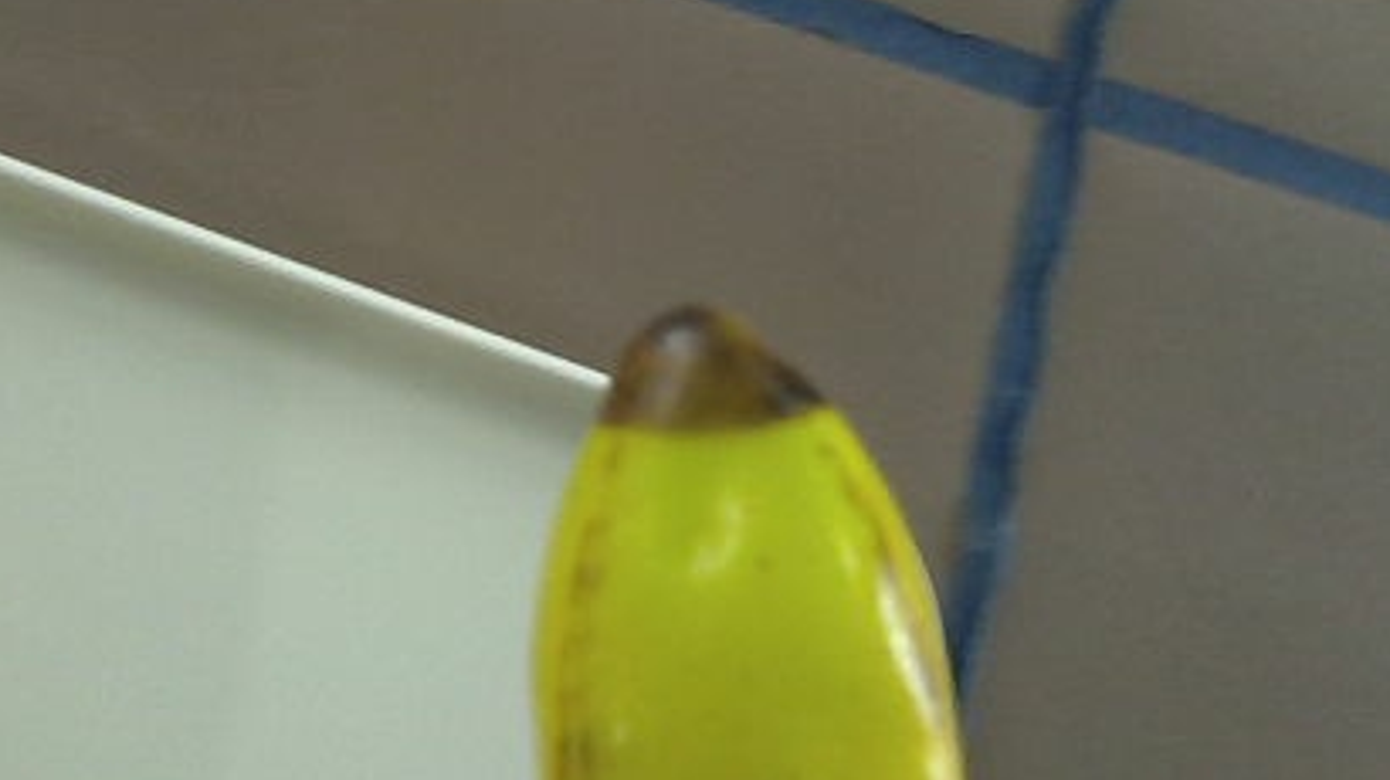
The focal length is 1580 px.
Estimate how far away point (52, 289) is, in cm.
25.4
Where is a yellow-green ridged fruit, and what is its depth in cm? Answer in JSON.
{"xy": [740, 673], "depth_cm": 13.2}
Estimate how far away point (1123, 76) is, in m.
0.292
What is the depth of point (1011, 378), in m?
0.282
